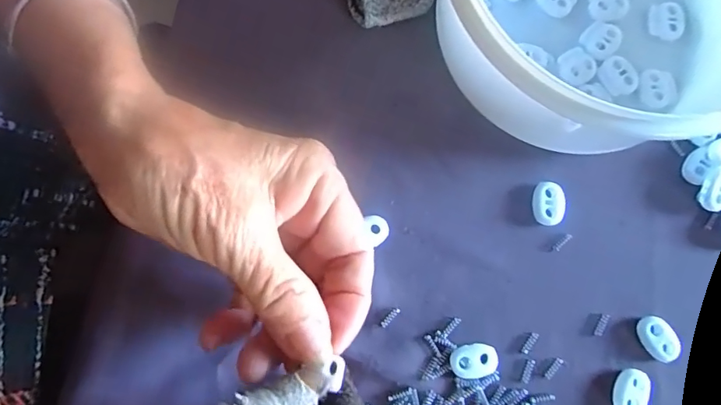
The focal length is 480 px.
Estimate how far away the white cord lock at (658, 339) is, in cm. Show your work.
Opposite edges: (641, 317), (675, 359)
Real span ≈ 2.7 cm
Span in pixels = √((675 - 641)² + (359 - 317)²) = 54 px
Distance from the camera = focal length · real span / span in pixels = 480 · 2.7 / 54 = 24.0 cm
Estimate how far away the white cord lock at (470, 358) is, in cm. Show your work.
Opposite edges: (449, 361), (498, 361)
Real span ≈ 2.4 cm
Span in pixels = 498 - 449 = 49 px
Distance from the camera = focal length · real span / span in pixels = 480 · 2.4 / 49 = 23.5 cm
